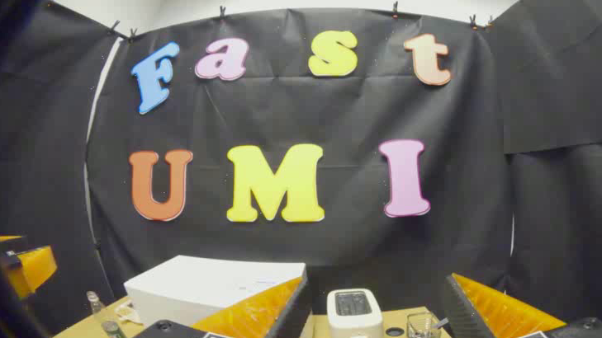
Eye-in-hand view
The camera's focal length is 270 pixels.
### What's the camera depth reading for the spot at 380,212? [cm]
87.4 centimetres.

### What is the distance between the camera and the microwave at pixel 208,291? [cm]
50.4 centimetres.

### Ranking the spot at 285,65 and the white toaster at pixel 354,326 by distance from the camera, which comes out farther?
The spot at 285,65.

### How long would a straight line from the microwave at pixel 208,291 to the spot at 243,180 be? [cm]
50.2 centimetres.

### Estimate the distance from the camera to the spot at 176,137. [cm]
96.4 centimetres.

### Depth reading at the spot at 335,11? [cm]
98.5 centimetres.

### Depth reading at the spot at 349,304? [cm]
58.4 centimetres.

